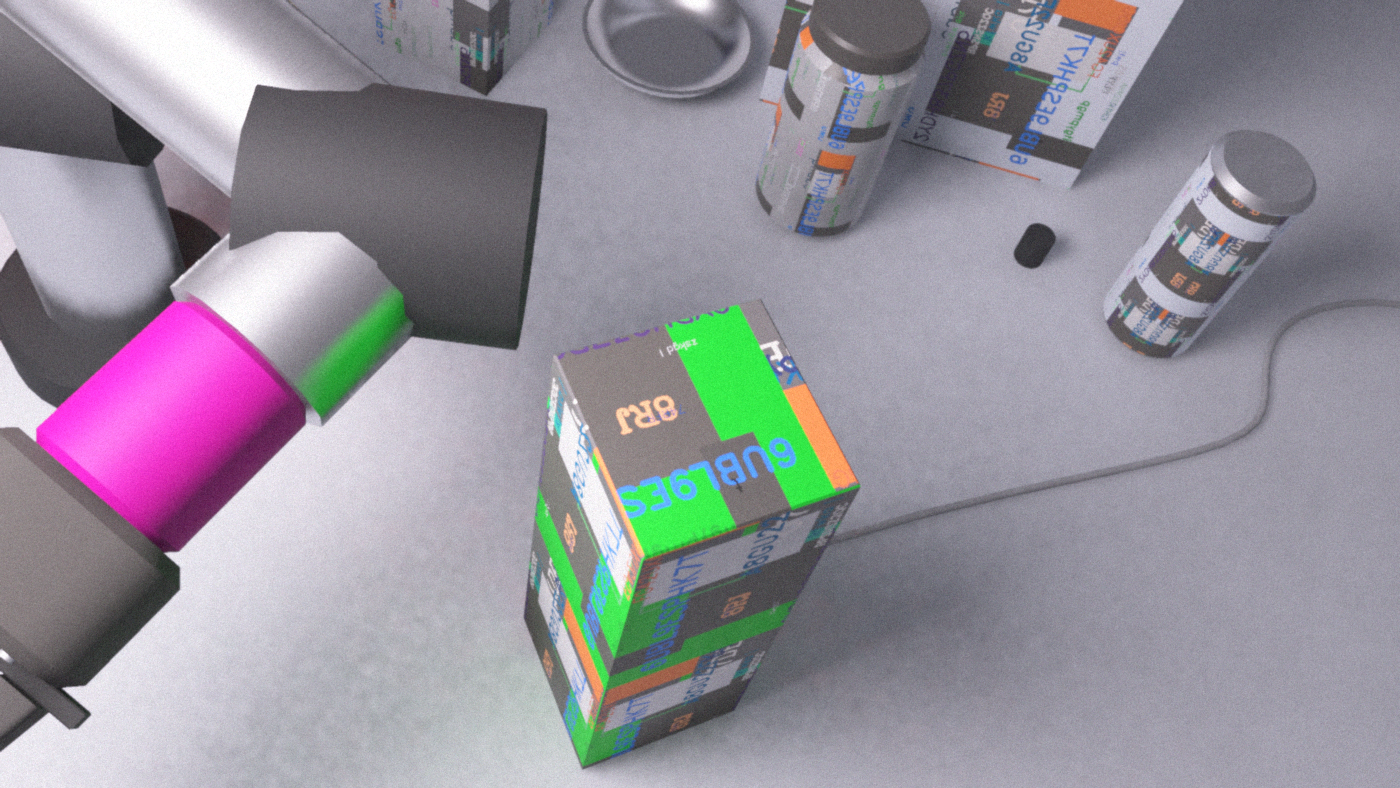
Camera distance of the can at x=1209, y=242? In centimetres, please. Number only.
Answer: 64.6
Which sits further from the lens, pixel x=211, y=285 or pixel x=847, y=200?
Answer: pixel x=847, y=200
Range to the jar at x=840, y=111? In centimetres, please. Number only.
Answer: 64.8
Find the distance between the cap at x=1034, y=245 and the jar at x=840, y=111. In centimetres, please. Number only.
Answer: 15.6
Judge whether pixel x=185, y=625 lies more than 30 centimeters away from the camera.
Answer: Yes.
